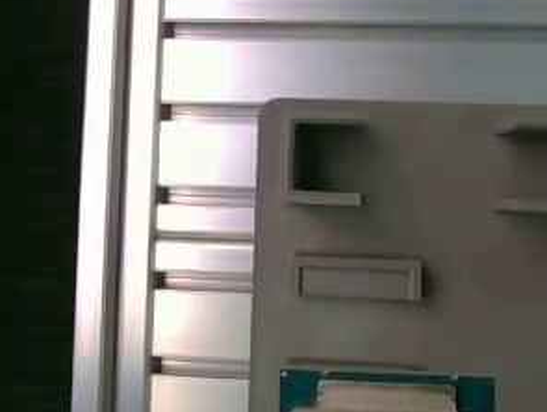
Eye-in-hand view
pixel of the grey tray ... (466,229)
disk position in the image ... No disk visible.
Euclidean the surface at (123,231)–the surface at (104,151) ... 3.9 centimeters.
